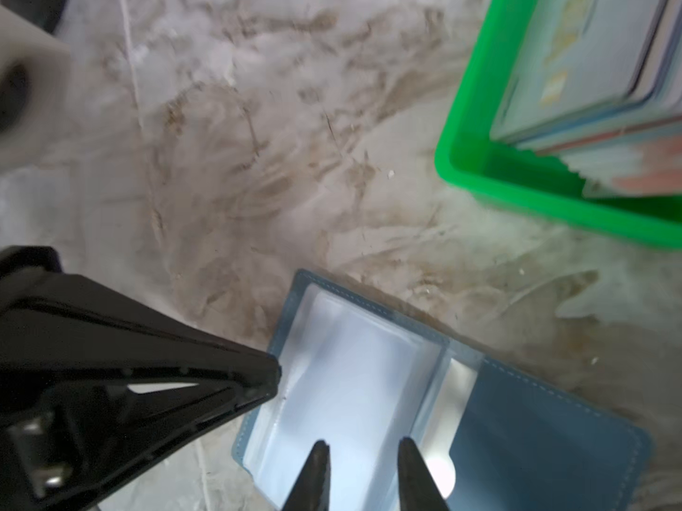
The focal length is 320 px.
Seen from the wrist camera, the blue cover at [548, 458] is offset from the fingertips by 6.6 centimeters right.
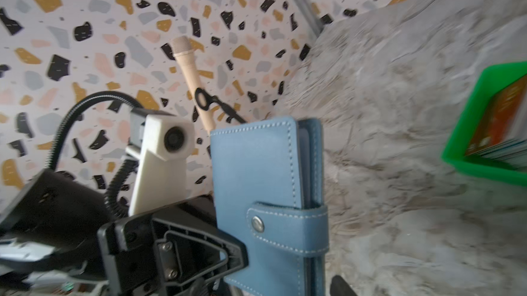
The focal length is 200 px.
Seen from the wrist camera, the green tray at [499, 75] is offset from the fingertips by 27.7 centimeters right.
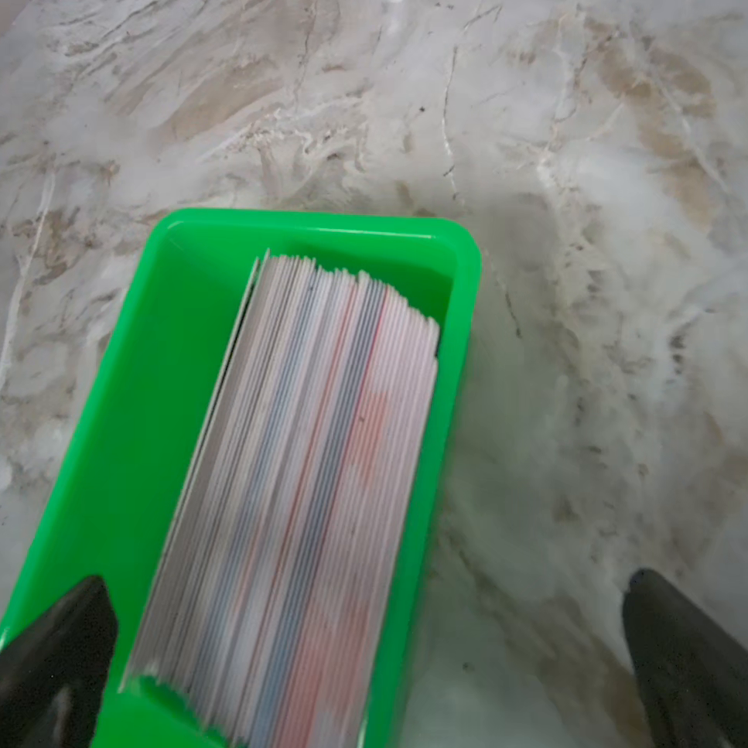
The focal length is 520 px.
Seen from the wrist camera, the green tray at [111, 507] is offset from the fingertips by 6.8 centimeters left.
